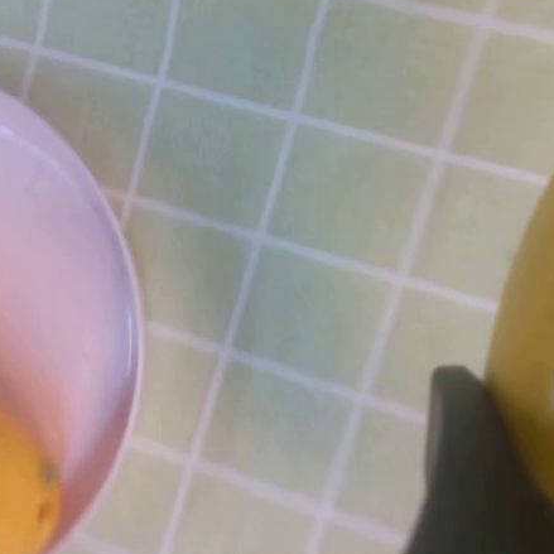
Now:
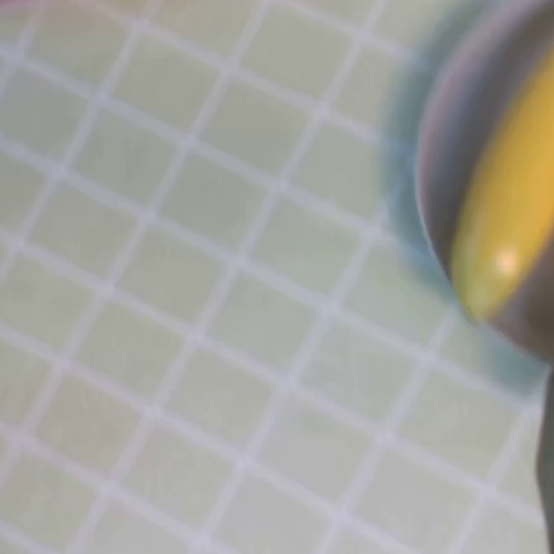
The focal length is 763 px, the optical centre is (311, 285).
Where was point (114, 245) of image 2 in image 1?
out of view
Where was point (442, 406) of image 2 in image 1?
out of view
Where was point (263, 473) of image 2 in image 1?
out of view
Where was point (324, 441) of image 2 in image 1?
out of view
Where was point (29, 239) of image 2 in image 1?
out of view
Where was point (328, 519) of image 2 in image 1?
out of view
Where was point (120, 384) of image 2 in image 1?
out of view
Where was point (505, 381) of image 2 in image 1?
out of view
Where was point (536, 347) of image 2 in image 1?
out of view
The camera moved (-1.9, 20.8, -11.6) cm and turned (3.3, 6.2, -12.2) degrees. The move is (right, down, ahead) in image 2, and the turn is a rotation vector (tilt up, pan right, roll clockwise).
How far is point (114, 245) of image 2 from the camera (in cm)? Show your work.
In image 1: out of view, so can't triangulate
Depth ≈ 36.1 cm
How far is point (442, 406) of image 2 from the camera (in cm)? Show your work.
In image 1: out of view, so can't triangulate
Depth ≈ 33.5 cm
